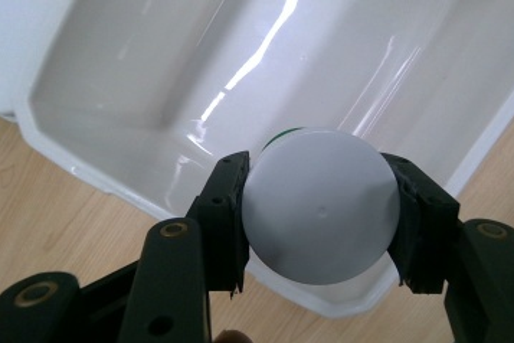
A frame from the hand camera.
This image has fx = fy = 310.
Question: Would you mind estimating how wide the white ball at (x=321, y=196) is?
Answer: Somewhere near 45 millimetres.

